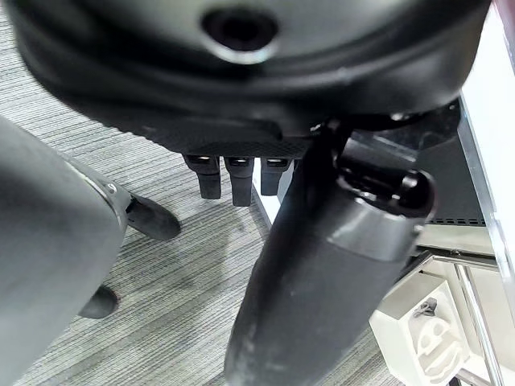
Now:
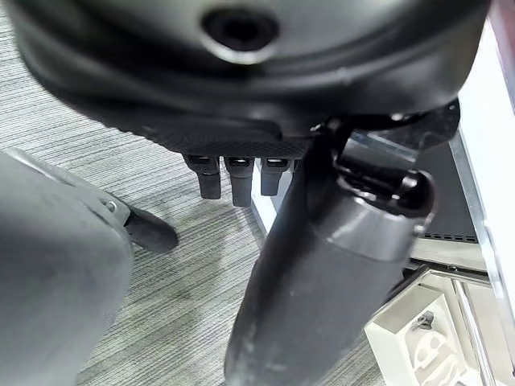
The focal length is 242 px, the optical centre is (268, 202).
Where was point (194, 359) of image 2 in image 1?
[198, 345]
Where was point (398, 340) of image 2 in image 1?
[401, 326]
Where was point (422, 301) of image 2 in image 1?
[425, 288]
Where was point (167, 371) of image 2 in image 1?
[172, 357]
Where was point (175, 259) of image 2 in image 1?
[177, 246]
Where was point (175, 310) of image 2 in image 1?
[178, 297]
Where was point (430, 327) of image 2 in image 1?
[433, 314]
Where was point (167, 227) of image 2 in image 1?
[169, 214]
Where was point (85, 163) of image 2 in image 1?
[87, 151]
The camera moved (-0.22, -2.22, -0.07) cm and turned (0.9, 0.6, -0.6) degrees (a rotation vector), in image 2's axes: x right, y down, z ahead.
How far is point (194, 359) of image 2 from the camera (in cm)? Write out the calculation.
Same point in image 1: (198, 345)
Lens distortion: small
Corrected for the turn = (198, 345) rotated by (-0.9, -0.6, 0.6) degrees = (193, 350)
Parallax in y = 350 - 359 = -9 px, too small to triangulate
Depth ~ 59.0 cm
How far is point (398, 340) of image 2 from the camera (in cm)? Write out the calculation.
Same point in image 1: (401, 326)
Lens distortion: small
Corrected for the turn = (401, 326) rotated by (-0.9, -0.6, 0.6) degrees = (397, 331)
Parallax in y = 331 - 340 = -9 px, too small to triangulate
Depth ~ 60.8 cm
